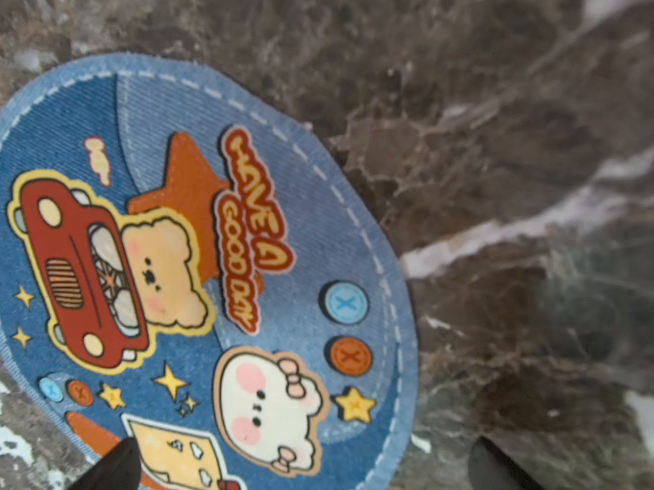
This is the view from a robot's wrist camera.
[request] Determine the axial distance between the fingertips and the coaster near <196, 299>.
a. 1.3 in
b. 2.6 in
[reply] a
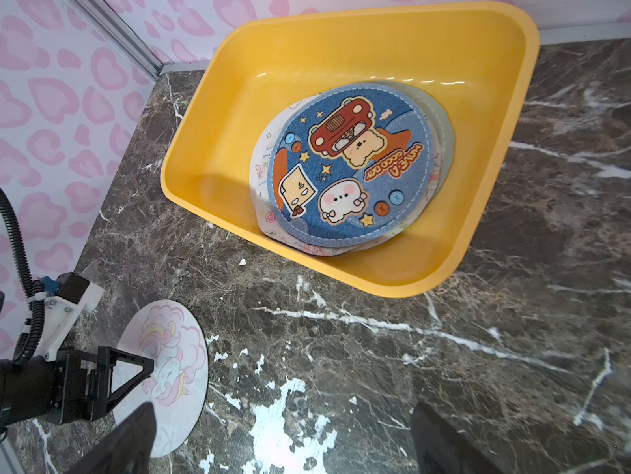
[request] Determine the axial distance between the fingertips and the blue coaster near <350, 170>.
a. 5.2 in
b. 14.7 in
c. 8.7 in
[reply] c
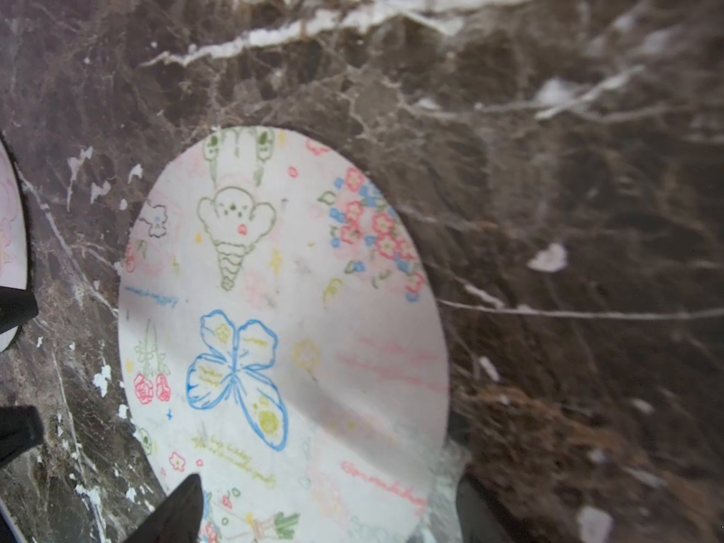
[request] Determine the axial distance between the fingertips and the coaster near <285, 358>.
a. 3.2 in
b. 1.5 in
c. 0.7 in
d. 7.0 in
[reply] b
